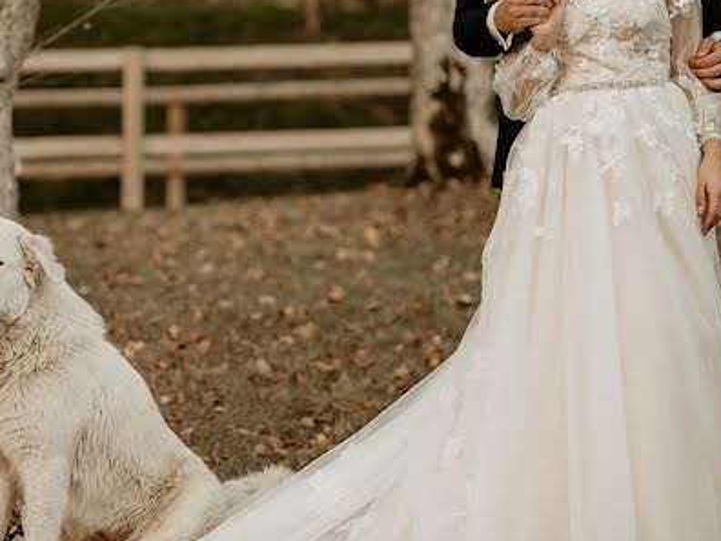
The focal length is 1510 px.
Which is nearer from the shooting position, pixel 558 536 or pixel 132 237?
pixel 558 536

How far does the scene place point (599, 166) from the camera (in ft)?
14.4

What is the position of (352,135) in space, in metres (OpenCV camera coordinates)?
(-0.08, -1.23, 13.80)

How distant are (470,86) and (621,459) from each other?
8.25 m

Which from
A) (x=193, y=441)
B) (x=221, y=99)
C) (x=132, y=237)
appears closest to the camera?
(x=193, y=441)

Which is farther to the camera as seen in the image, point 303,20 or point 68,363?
point 303,20

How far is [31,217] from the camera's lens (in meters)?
12.8

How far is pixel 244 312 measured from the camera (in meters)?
9.13

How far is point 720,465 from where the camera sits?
4372mm

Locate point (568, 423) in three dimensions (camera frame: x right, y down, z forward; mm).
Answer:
(579, 426, 4297)

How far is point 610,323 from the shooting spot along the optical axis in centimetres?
429

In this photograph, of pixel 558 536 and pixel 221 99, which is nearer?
pixel 558 536

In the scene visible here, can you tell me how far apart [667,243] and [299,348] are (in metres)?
4.15

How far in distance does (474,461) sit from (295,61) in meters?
9.41

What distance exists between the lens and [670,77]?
4.53 meters

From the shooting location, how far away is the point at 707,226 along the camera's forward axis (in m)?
4.41

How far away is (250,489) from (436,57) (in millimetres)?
7477

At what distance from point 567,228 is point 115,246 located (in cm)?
718

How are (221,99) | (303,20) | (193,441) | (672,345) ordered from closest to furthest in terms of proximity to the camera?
(672,345) < (193,441) < (221,99) < (303,20)

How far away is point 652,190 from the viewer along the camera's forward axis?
4.35 metres

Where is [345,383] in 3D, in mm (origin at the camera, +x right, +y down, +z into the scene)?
(-81, 567, 7652)

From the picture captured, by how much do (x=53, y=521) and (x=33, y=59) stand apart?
28.4ft

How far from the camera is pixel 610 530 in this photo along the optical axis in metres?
4.23
